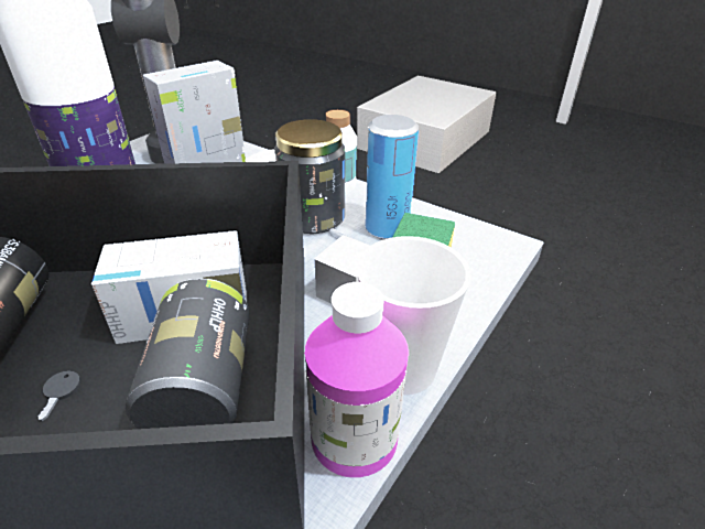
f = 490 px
Quick one: the point at column 148, row 481 nearer the lens than the key seen at column 58, row 389? Yes or no? yes
Estimate depth: the bottle seen at column 355, row 384. (in m) The bottle seen at column 355, row 384 sits about 0.287 m away.
Give me the range from the camera to the can seen at column 192, row 358. (in m) 0.333 m from the camera.
Which of these is closer to the viewer: the point at column 198, row 81 or the point at column 65, row 382? The point at column 65, row 382 is in front.
What depth does the camera see the point at column 498, row 509 at? (in m) 1.064 m or so.
Find the distance between the can seen at column 192, row 358 and the bottle seen at column 355, row 384. (in m) The distance is about 0.120 m.
Could you estimate how far the point at column 328, row 460 is from the camera? (in m) That's 0.342 m.
Estimate how far the key seen at column 58, row 389 lies from the point at column 198, row 81 in the physical scene. (in m) approx 0.344 m
